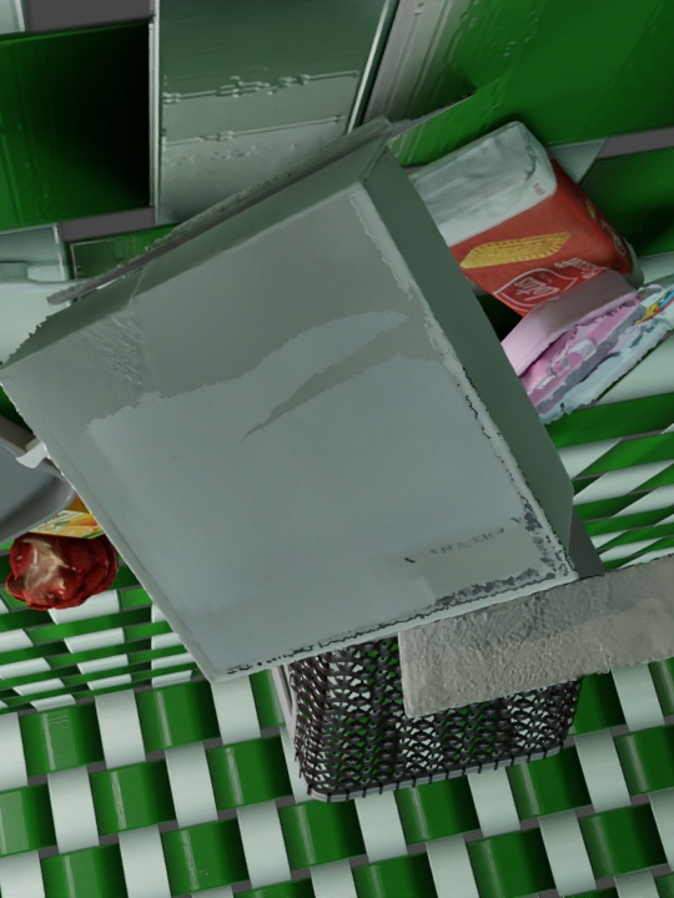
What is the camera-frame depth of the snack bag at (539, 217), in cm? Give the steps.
Edges: (411, 176), (640, 280)
Actual span across the view ~ 14.4 cm
Span in pixels = sqrt((640 - 411)**2 + (280 - 176)**2) = 252 px
Focal length ~ 1150 px
Depth = focal length * actual span / span in pixels = 1150 * 14.4 / 252 = 65.7 cm
